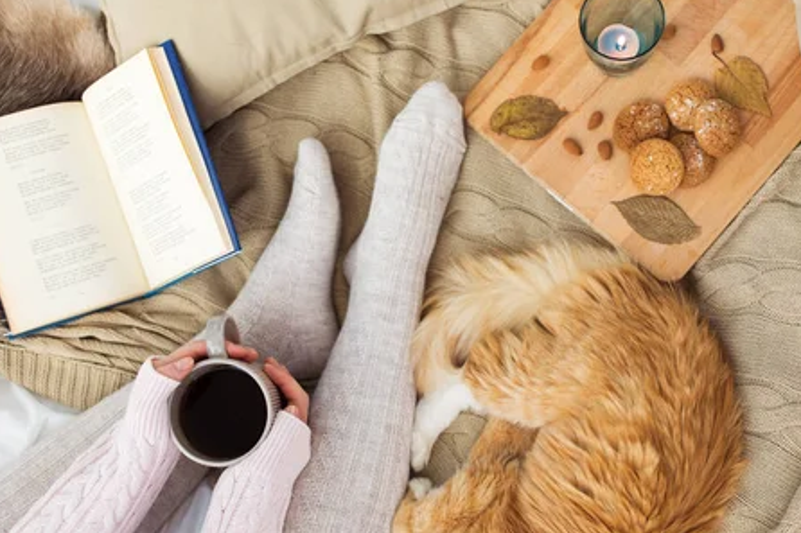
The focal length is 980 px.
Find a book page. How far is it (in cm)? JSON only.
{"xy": [151, 173], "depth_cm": 86.3}
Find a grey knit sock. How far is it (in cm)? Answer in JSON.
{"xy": [297, 273], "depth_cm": 91.5}
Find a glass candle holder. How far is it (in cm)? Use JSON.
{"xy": [622, 24], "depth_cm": 88.5}
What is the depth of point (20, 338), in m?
0.87
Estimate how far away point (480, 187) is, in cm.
93.2
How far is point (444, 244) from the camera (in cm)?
94.9
